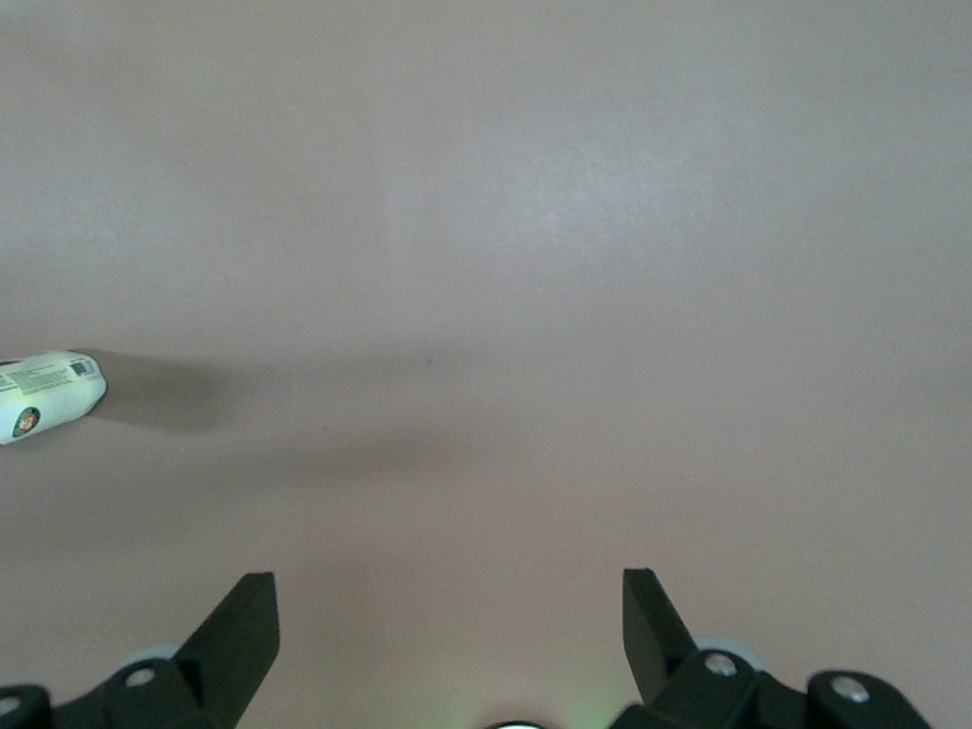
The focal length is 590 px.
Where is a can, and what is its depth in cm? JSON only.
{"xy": [49, 392], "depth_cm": 54.4}
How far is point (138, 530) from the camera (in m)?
0.663
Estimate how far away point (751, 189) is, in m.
0.602
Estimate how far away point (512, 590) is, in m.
0.681
